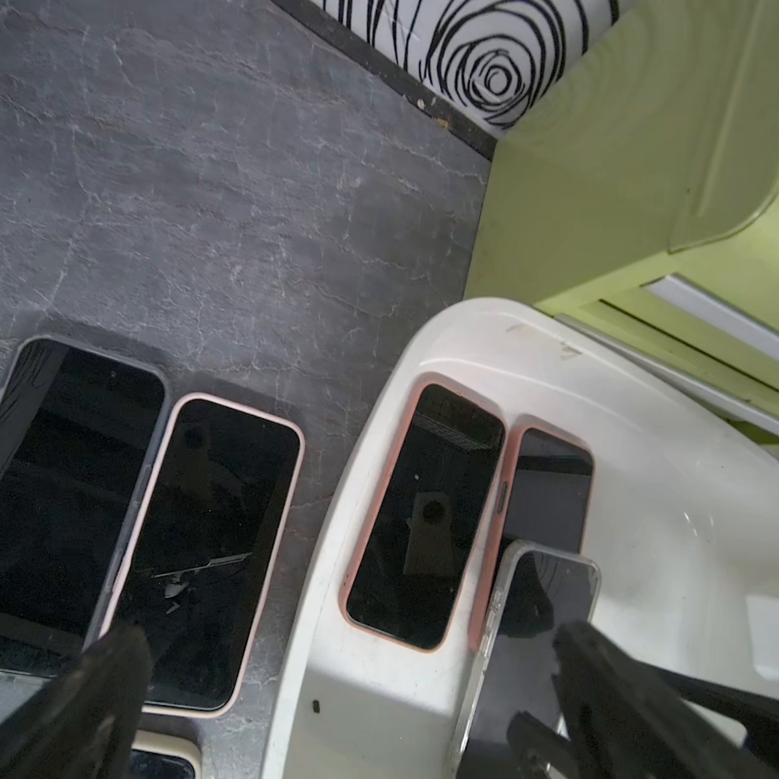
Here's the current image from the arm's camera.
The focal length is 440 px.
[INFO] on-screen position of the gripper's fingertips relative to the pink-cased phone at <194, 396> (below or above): Below
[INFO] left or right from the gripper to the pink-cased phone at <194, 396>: Left
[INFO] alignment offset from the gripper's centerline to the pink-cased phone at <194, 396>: Left 0.084 meters; down 0.021 meters
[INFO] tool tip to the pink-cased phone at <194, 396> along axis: 0.150 meters
